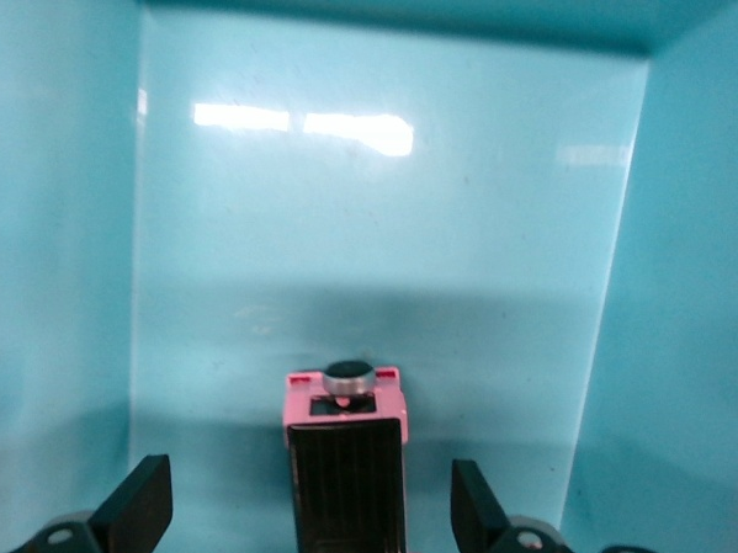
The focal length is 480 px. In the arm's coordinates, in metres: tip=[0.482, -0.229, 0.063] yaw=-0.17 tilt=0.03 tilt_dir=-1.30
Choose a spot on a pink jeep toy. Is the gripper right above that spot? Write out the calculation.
Pink jeep toy: pixel (346, 488)
Going straight down, the gripper lands at: (317, 451)
Gap right in the picture ≈ 0.012 m
Gap up in the picture ≈ -0.015 m
Picture right, in the arm's axes = (cos(yaw), sin(yaw)) = (cos(-0.17), sin(-0.17)) = (0.986, -0.169)
Picture up, in the arm's axes = (-sin(yaw), cos(yaw)) = (0.169, 0.986)
Move = gap right × picture right + gap up × picture up = 0.012 × (0.986, -0.169) + (-0.015) × (0.169, 0.986) = (0.009, -0.017) m
New position = tip + move = (0.482, -0.229) + (0.009, -0.017) = (0.491, -0.246) m
Length of the move = √(0.009² + (-0.017)²) = 0.019 m
Lined up (within 0.02 m)? 0.019 < 0.02, so yes
